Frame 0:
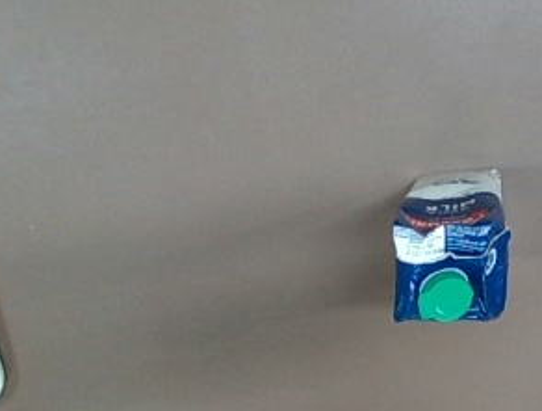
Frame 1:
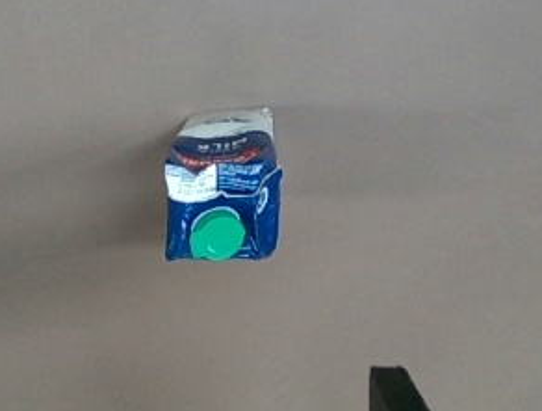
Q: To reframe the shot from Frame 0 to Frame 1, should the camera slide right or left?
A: right
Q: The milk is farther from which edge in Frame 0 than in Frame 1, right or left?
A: left
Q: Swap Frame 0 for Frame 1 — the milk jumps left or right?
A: left
